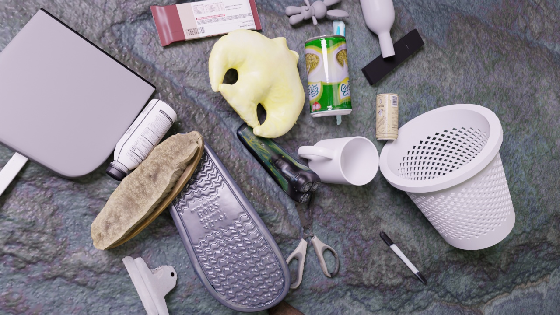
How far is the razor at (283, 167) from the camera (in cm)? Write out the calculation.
Opposite edges: (236, 130), (312, 194)
Physical size across the view ~ 15.0 cm
Size in pixels = sqrt((312 - 236)**2 + (194 - 130)**2) = 99 px
Focal length ~ 400 px
Depth = focal length * physical size / size in pixels = 400 * 15.0 / 99 = 60.6 cm
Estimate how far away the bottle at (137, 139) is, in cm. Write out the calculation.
Opposite edges: (168, 104), (111, 177)
Physical size across the view ~ 12.0 cm
Size in pixels = sqrt((168 - 111)**2 + (177 - 104)**2) = 93 px
Depth = focal length * physical size / size in pixels = 400 * 12.0 / 93 = 51.6 cm
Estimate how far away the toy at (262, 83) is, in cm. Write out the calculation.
Opposite edges: (256, 31), (256, 135)
Physical size across the view ~ 15.3 cm
Size in pixels = 135 - 31 = 104 px
Depth = focal length * physical size / size in pixels = 400 * 15.3 / 104 = 58.8 cm
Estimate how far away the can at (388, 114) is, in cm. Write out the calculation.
Opposite edges: (387, 93), (387, 140)
Physical size across the view ~ 8.4 cm
Size in pixels = 140 - 93 = 47 px
Depth = focal length * physical size / size in pixels = 400 * 8.4 / 47 = 71.5 cm
